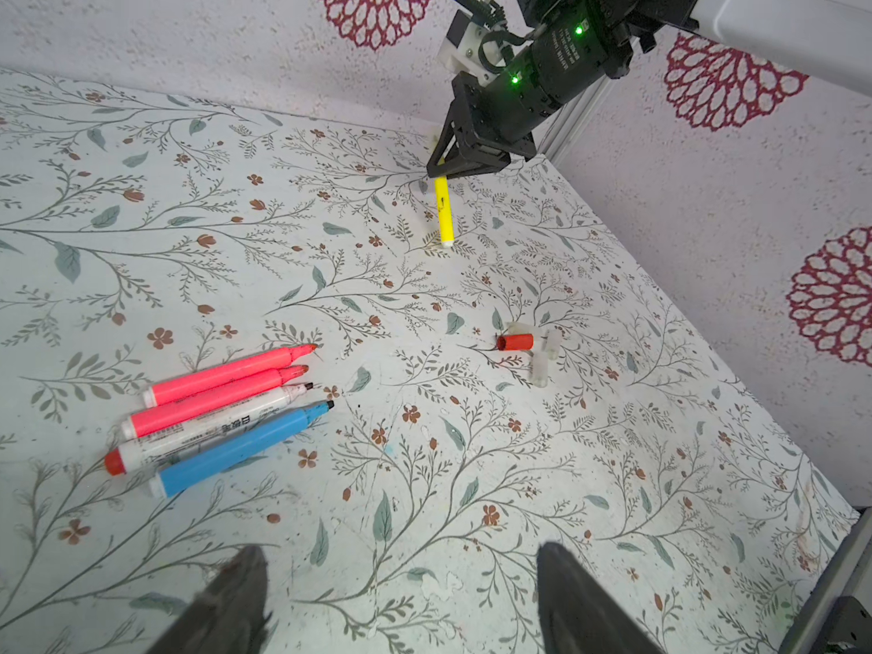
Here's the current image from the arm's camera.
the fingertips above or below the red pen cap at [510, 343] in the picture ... Below.
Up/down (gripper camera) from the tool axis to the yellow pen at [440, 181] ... Up.
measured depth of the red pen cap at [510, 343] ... 40.8 centimeters.
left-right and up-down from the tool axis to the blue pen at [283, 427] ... Left 8.2 centimeters; down 8.1 centimeters.
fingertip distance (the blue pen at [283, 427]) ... 19.3 centimeters.
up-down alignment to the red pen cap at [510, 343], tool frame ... Down 9.6 centimeters.
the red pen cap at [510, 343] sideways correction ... Right 11.3 centimeters.
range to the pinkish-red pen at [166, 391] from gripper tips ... 22.2 centimeters.
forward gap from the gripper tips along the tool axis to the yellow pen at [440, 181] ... 43.8 centimeters.
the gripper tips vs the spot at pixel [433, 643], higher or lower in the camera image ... Higher.
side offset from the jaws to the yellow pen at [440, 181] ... Right 4.7 centimeters.
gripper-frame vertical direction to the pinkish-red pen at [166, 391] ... Down.
